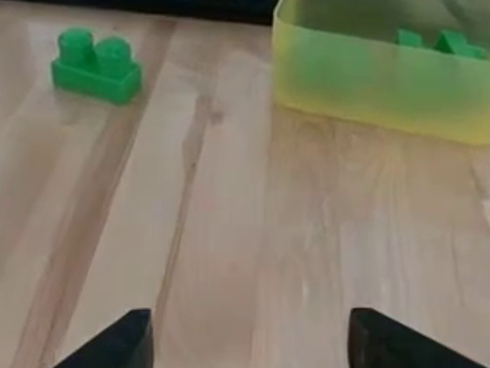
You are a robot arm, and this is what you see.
Input: To pick up the green block seen at (95, 69), how wide is it across in centimetres? Just the number.
Output: 4.1
Input: How long is the green block seen at (95, 69) in reality in centimetres? Just the number.
Output: 6.2
Input: Could you estimate how far the green block seen at (95, 69) is from the camera in centimetres? Just the number.
Output: 41.4
